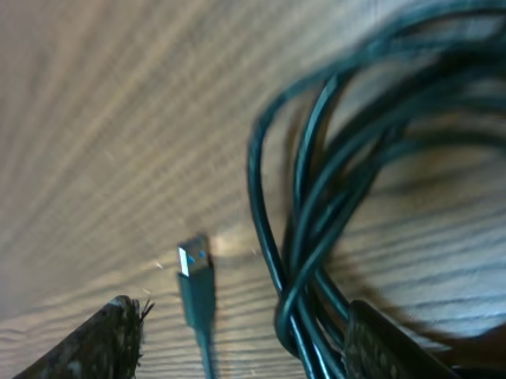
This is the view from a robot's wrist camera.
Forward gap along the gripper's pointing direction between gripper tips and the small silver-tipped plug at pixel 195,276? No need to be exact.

0.06m.

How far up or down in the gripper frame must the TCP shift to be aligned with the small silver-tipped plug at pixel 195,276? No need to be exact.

0.04m down.

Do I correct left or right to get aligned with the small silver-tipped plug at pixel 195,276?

Left.

